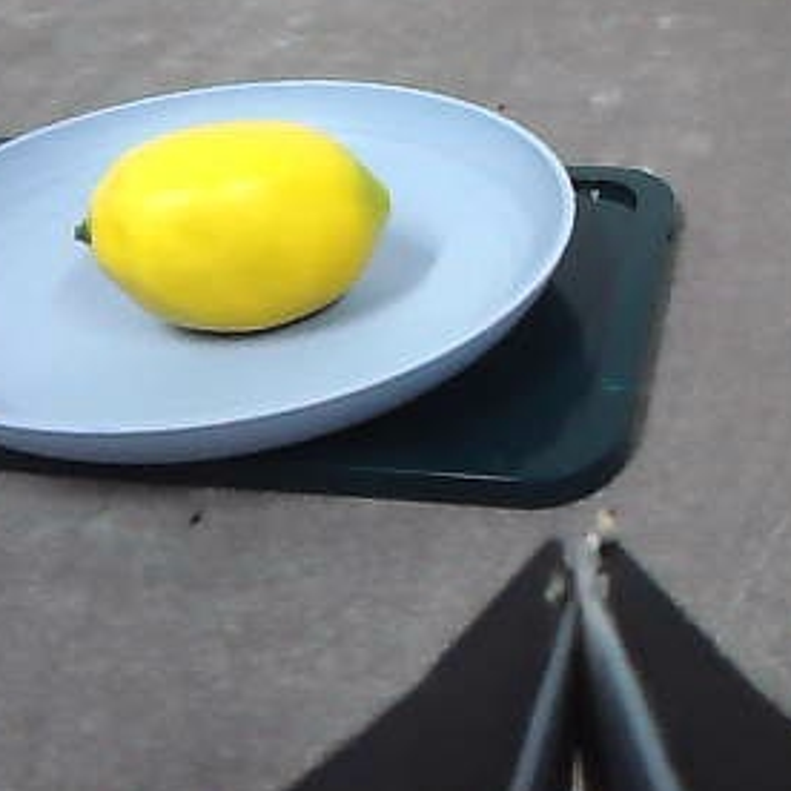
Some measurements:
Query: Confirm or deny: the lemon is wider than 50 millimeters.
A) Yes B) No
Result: A)
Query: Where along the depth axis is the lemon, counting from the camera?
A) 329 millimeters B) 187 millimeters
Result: A)
